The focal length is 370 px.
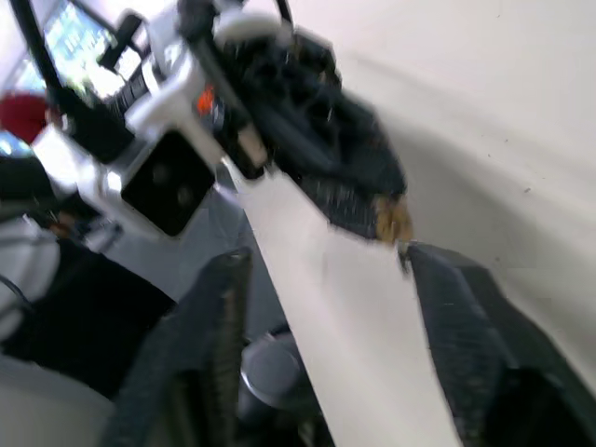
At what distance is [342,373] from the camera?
7.94 inches

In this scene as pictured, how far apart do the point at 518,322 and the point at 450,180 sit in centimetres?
15.8

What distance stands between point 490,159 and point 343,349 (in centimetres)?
13.3

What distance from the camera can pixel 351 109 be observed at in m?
0.107

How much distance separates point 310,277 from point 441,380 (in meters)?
0.174

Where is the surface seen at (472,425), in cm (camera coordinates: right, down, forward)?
(3.3, 3.7, 6.7)

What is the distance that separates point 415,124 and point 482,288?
19.4 cm

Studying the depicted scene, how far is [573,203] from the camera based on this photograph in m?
0.161

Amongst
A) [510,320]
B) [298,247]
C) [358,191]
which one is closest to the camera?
[510,320]

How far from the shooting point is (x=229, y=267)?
0.083 meters

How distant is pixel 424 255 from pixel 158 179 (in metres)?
0.098

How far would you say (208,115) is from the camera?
14.3 cm

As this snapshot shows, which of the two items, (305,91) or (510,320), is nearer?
(510,320)

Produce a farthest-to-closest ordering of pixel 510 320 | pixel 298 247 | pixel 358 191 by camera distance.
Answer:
pixel 298 247, pixel 358 191, pixel 510 320

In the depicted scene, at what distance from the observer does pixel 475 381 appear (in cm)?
6.6

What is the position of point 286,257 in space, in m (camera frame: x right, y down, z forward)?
(-0.005, 0.025, 0.275)

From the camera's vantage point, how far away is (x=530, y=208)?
0.173 metres

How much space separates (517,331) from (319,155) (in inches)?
2.52

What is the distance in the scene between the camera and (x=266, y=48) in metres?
0.143

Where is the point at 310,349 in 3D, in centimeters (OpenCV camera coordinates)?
(1.1, 7.7, 22.5)

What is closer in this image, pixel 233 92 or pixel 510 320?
pixel 510 320

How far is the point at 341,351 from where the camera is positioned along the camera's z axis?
0.687ft

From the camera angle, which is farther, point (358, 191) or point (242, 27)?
point (242, 27)
